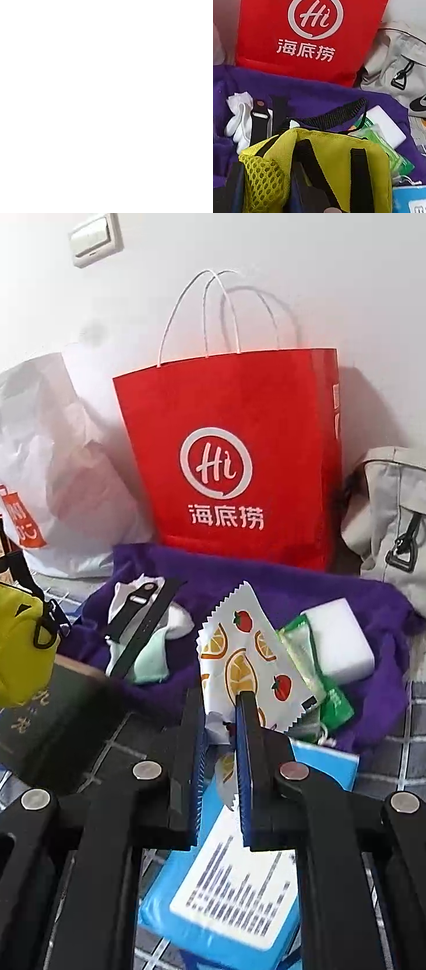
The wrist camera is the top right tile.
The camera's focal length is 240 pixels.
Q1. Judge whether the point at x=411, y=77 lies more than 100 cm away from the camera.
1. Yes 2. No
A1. 2.

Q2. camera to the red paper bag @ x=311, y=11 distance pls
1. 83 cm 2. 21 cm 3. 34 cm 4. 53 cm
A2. 3.

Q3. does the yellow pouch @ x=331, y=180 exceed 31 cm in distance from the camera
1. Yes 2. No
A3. 2.

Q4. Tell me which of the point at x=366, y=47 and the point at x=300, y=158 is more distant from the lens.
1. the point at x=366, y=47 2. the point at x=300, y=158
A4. 1.

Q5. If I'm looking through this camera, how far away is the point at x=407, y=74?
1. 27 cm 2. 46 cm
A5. 2.

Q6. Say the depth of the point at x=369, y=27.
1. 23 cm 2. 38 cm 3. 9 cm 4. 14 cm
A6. 2.

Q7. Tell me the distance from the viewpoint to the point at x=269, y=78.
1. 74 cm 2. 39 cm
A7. 2.

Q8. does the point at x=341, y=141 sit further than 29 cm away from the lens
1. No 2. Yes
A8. 1.

